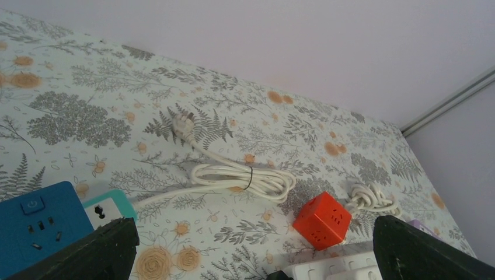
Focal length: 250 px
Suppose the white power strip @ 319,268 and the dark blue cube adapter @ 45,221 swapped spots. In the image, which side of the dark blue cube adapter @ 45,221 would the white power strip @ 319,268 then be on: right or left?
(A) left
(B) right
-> A
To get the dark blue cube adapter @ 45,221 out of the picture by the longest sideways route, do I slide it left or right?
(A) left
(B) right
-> B
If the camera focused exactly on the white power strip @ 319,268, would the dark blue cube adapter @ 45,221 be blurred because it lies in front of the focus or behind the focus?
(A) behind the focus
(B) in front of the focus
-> B
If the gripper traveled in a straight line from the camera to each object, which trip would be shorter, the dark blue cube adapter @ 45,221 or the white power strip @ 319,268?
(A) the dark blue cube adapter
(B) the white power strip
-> A
